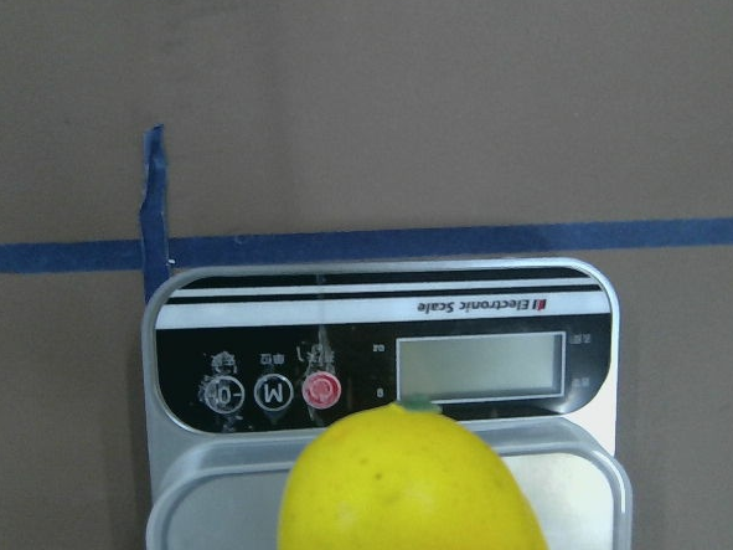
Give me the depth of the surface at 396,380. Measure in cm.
The surface at 396,380 has a depth from the camera of 17.4 cm.
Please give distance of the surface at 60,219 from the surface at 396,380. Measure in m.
The surface at 396,380 lies at a distance from the surface at 60,219 of about 0.117 m.
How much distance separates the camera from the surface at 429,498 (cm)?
The surface at 429,498 is at a depth of 11.7 cm.
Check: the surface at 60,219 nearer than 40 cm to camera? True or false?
True
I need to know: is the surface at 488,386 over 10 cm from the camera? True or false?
True
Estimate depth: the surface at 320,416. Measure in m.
The surface at 320,416 has a depth from the camera of 0.174 m.
